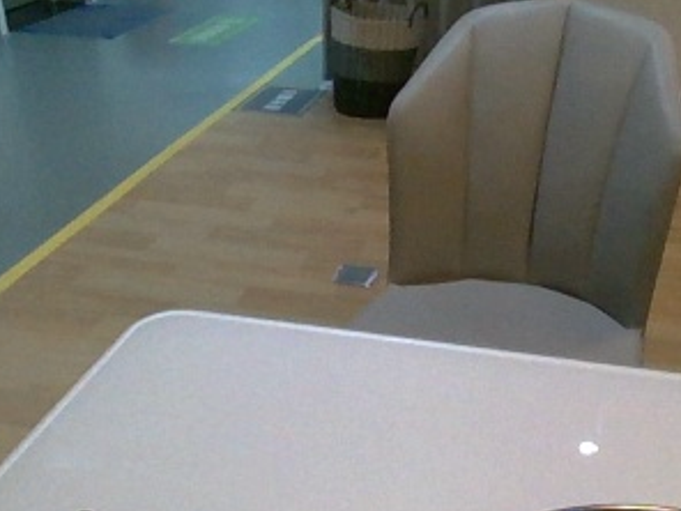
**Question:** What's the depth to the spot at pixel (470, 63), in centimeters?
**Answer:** 152.1

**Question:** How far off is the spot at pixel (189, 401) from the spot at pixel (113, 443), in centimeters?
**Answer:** 7.5

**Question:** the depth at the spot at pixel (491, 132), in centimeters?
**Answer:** 154.6

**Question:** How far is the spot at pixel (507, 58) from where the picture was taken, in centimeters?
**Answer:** 151.2

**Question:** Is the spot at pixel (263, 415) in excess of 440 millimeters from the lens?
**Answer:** Yes.

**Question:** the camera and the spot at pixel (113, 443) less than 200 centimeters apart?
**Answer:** Yes.

